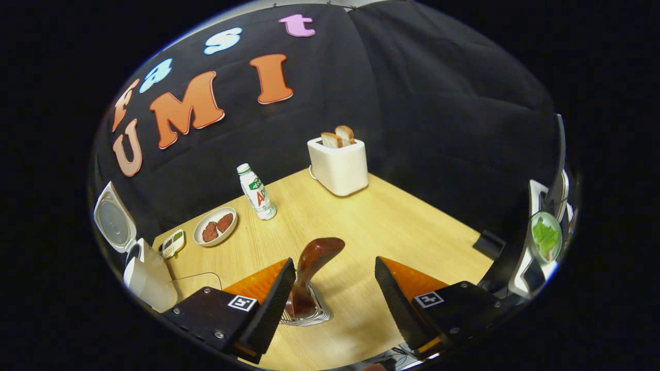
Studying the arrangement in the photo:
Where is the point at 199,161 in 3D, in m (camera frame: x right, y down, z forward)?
(-0.596, -0.141, 0.555)

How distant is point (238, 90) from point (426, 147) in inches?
36.29

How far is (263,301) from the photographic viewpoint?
0.069 metres

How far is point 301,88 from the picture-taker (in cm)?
61.9

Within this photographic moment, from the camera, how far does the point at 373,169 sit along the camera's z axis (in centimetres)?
97.9

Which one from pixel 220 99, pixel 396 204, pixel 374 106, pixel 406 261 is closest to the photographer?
pixel 406 261

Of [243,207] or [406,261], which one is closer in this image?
[406,261]

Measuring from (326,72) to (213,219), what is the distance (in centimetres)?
90.5

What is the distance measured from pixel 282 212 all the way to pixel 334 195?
0.170m

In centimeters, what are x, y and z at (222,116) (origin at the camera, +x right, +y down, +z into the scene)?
(-46.4, -34.6, 52.3)

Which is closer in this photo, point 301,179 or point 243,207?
point 243,207

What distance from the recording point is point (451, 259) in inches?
8.81

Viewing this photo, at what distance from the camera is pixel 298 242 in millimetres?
362

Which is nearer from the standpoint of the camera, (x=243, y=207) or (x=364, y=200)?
(x=364, y=200)

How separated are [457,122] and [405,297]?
78.5 cm

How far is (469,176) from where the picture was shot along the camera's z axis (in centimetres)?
56.0

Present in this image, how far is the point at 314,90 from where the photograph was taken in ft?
2.125

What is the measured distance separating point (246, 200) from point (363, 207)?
0.473 m

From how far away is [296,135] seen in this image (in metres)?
0.727

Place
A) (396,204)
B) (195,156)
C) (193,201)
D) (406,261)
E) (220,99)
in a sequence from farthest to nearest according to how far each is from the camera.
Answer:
(193,201), (195,156), (220,99), (396,204), (406,261)

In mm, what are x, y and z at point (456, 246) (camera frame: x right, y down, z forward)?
(253, 134, 245)

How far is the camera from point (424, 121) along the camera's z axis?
0.647 m

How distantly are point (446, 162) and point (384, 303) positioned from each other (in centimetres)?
73.8
